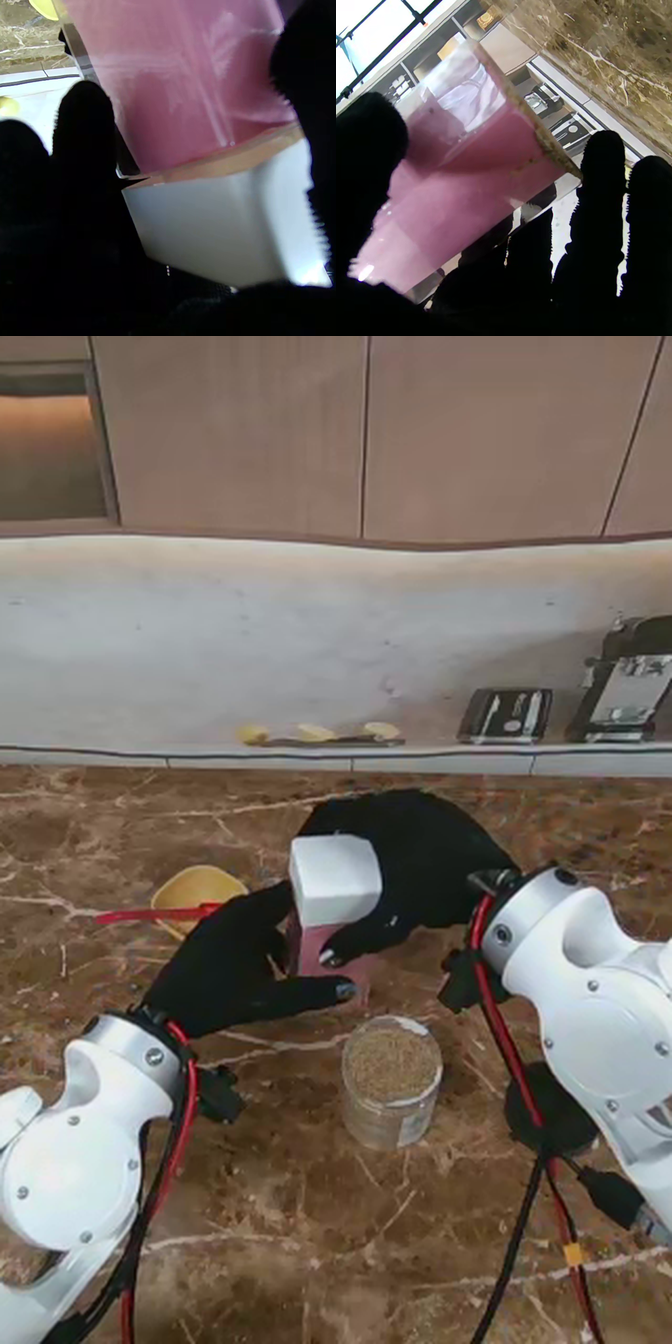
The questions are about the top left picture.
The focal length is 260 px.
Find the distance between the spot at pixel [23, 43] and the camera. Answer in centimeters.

40 cm.

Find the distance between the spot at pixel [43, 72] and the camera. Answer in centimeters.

51 cm.

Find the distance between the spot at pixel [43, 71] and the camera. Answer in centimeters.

51 cm.

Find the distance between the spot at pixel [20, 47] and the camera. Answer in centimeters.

41 cm.

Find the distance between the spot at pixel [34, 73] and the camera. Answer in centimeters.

50 cm.

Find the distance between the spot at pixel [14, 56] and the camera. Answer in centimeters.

43 cm.

